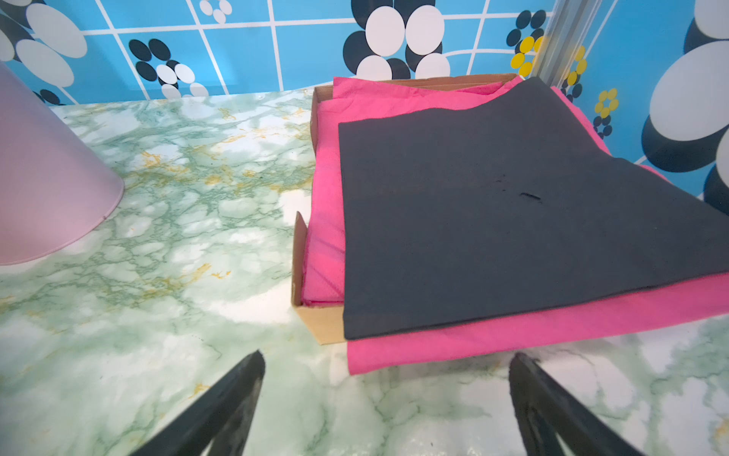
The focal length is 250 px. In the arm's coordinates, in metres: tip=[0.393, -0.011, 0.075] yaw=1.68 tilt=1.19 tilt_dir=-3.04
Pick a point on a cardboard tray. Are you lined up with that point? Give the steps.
Cardboard tray: at (319, 319)
Spot straight below the gripper: (382, 368)
Gap right in the picture ≈ -0.031 m
Gap up in the picture ≈ 0.026 m
Picture right, in the arm's axes = (cos(yaw), sin(yaw)) = (cos(1.68), sin(1.68)) = (-0.109, 0.994)
Picture up, in the arm's axes = (-sin(yaw), cos(yaw)) = (-0.994, -0.109)
Move = gap right × picture right + gap up × picture up = -0.031 × (-0.109, 0.994) + 0.026 × (-0.994, -0.109) = (-0.022, -0.034) m
New position = tip + move = (0.393, -0.011) + (-0.022, -0.034) = (0.371, -0.045) m
Length of the move = √((-0.022)² + (-0.034)²) = 0.040 m
Lined up (within 0.02 m)? 0.040 ≥ 0.02, so no
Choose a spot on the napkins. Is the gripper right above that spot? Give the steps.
Napkins: at (492, 220)
Spot straight below the gripper: (382, 368)
Gap right in the picture ≈ 0.064 m
Gap up in the picture ≈ 0.071 m
Picture right, in the arm's axes = (cos(yaw), sin(yaw)) = (cos(1.68), sin(1.68)) = (-0.109, 0.994)
Picture up, in the arm's axes = (-sin(yaw), cos(yaw)) = (-0.994, -0.109)
Move = gap right × picture right + gap up × picture up = 0.064 × (-0.109, 0.994) + 0.071 × (-0.994, -0.109) = (-0.078, 0.056) m
New position = tip + move = (0.393, -0.011) + (-0.078, 0.056) = (0.315, 0.045) m
Length of the move = √((-0.078)² + 0.056²) = 0.096 m
Lined up (within 0.02 m)? 0.096 ≥ 0.02, so no
